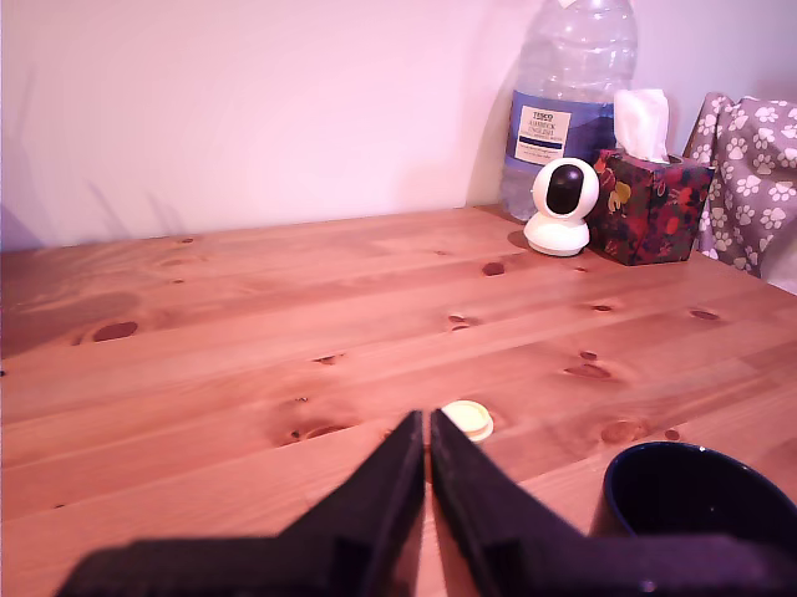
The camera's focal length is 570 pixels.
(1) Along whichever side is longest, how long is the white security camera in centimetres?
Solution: Roughly 11.8 cm.
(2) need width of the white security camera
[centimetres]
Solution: Roughly 6.5 cm.
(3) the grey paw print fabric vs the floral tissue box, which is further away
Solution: The grey paw print fabric.
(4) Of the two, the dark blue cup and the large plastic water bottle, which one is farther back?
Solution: The large plastic water bottle.
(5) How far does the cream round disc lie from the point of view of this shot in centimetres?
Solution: Roughly 36.7 cm.
